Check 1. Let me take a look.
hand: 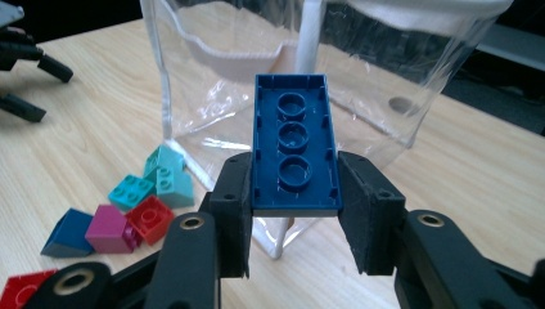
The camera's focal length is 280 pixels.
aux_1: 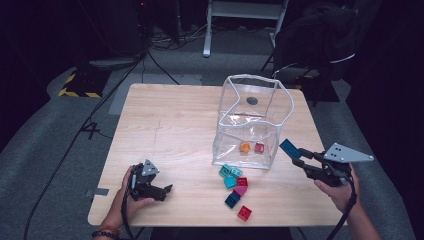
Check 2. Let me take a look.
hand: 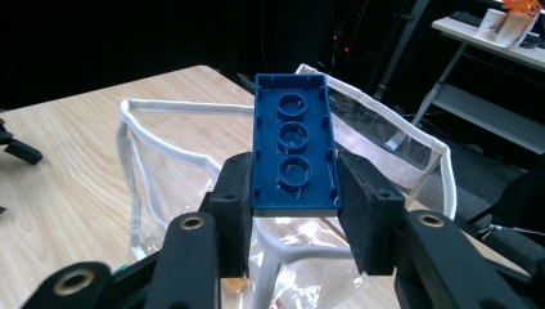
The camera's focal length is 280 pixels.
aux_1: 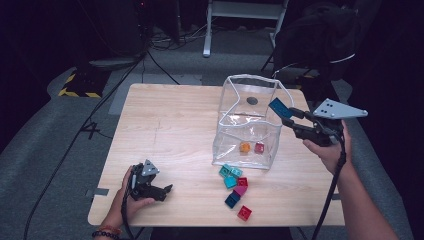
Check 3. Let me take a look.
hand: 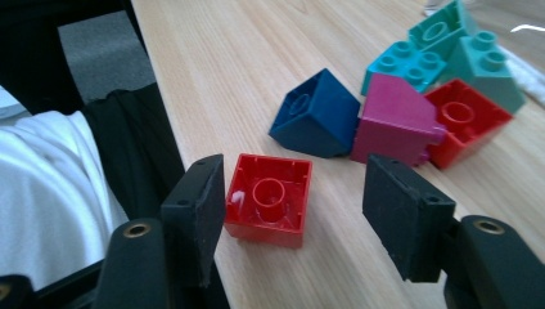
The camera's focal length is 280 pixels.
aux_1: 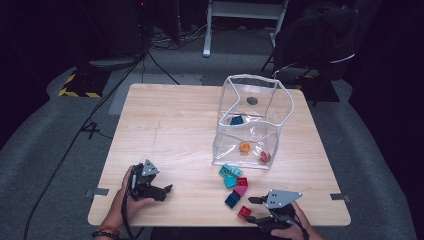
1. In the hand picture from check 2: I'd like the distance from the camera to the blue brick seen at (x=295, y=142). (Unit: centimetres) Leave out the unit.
11.7
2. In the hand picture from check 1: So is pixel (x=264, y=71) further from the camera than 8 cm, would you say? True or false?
true
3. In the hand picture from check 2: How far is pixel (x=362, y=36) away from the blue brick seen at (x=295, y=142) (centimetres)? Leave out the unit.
206.2
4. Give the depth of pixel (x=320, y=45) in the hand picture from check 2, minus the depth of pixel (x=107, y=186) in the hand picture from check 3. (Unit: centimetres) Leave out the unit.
139.6
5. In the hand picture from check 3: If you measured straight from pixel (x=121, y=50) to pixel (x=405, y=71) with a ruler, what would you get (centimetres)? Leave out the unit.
146.9
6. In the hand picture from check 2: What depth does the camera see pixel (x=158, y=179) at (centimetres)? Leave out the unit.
22.1
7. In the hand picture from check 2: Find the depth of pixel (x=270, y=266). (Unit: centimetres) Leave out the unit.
14.5
